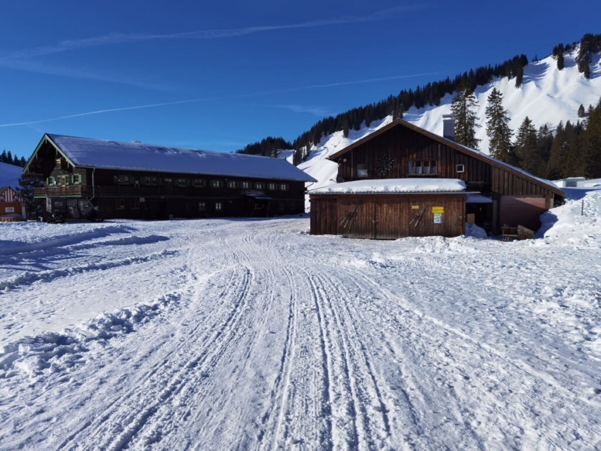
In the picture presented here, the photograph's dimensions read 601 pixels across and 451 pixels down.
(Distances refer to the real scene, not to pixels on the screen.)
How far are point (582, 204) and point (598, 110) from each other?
49636 mm

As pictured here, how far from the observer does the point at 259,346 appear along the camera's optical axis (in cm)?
478

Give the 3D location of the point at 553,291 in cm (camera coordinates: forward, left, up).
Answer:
(718, -535, -140)

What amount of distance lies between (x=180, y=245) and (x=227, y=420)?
14785mm

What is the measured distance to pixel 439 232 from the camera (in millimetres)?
19828

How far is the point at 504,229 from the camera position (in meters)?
20.7

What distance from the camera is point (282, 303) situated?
689 cm

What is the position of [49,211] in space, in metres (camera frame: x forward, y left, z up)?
(36.59, 27.14, 1.49)

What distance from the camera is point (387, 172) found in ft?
81.9

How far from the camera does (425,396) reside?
3.47 meters

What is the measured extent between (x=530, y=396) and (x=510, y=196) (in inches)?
911

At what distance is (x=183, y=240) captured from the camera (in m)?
18.5

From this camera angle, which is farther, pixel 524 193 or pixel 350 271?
pixel 524 193

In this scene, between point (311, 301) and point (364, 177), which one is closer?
point (311, 301)

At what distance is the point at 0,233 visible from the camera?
57.3ft

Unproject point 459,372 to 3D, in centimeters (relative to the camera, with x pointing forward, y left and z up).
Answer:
(395, -186, -171)

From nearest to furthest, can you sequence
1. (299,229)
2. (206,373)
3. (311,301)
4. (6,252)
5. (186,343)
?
(206,373) → (186,343) → (311,301) → (6,252) → (299,229)

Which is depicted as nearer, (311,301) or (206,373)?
(206,373)

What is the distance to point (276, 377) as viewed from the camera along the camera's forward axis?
3879 mm

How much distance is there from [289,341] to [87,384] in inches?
98.1

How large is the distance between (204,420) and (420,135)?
24329 mm

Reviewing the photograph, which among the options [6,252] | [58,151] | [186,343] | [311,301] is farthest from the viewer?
[58,151]

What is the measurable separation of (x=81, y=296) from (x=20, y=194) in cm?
5028
